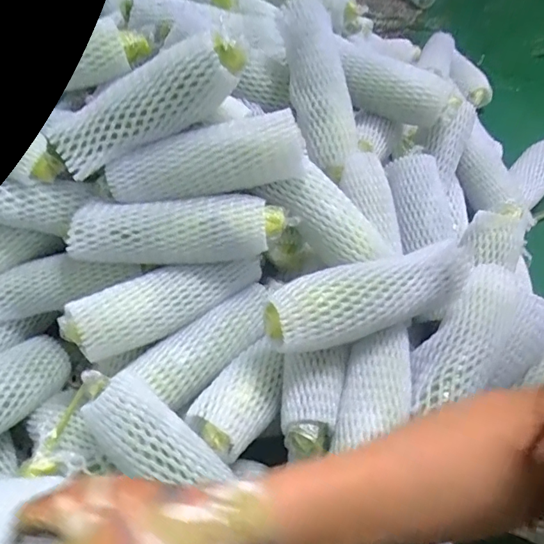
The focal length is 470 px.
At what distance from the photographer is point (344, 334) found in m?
0.43

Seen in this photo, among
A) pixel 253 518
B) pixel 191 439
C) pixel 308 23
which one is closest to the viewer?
pixel 253 518

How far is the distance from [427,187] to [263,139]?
229 mm

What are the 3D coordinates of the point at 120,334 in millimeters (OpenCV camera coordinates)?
(-149, 61, 463)

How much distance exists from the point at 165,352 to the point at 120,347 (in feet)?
0.15

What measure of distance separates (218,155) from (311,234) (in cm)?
12.9

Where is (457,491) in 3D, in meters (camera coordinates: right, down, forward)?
(0.100, 0.118, 0.254)

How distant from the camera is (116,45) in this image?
1.805 ft

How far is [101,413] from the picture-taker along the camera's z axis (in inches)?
15.48

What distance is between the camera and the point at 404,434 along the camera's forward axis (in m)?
0.28

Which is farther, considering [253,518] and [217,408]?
[217,408]

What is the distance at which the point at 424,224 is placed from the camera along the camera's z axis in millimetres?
562

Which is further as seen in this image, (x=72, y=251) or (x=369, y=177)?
(x=369, y=177)

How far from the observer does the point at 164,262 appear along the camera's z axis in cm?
50.5

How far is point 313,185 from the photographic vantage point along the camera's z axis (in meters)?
0.51

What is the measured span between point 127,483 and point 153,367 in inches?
8.68

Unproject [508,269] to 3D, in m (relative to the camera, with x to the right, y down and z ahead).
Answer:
(0.274, -0.003, 0.545)

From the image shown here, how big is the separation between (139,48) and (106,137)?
0.522 feet

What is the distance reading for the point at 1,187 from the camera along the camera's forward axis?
0.52 meters

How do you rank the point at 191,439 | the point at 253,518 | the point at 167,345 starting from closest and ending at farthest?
the point at 253,518 → the point at 191,439 → the point at 167,345

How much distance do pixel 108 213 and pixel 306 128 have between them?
24.9 cm

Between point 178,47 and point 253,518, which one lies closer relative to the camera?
point 253,518

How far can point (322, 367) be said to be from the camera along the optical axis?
0.46m
